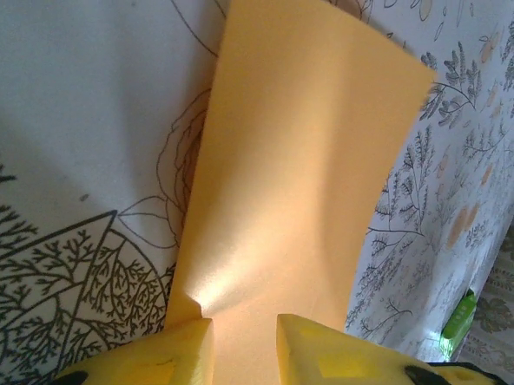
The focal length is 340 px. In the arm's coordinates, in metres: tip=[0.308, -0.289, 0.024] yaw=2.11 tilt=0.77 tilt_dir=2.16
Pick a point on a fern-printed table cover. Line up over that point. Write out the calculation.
Fern-printed table cover: at (84, 95)
Going straight down, the gripper lands at: (230, 321)
Offset right in the image ≈ -0.029 m
Offset up in the image ≈ 0.064 m
Image right, in the arm's axes = (cos(yaw), sin(yaw)) = (cos(2.11), sin(2.11)) = (-0.513, 0.858)
Image up, in the arm's axes = (-sin(yaw), cos(yaw)) = (-0.858, -0.513)
Move = offset right × image right + offset up × image up = -0.029 × (-0.513, 0.858) + 0.064 × (-0.858, -0.513) = (-0.040, -0.058) m
Target = tip + move = (0.308, -0.289) + (-0.040, -0.058) = (0.268, -0.347) m
Distance to move = √((-0.040)² + (-0.058)²) = 0.070 m
Lined up before the move (within 0.02 m)? 0.070 ≥ 0.02, so no
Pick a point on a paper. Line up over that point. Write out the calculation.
Paper: at (277, 220)
Going straight down, the gripper lands at: (230, 321)
Offset right in the image ≈ 0.017 m
Offset up in the image ≈ 0.027 m
Image right, in the arm's axes = (cos(yaw), sin(yaw)) = (cos(2.11), sin(2.11)) = (-0.513, 0.858)
Image up, in the arm's axes = (-sin(yaw), cos(yaw)) = (-0.858, -0.513)
Move = offset right × image right + offset up × image up = 0.017 × (-0.513, 0.858) + 0.027 × (-0.858, -0.513) = (-0.032, 0.001) m
Target = tip + move = (0.308, -0.289) + (-0.032, 0.001) = (0.276, -0.288) m
Distance to move = √((-0.032)² + 0.001²) = 0.032 m
Lined up before the move (within 0.02 m)? 0.032 ≥ 0.02, so no
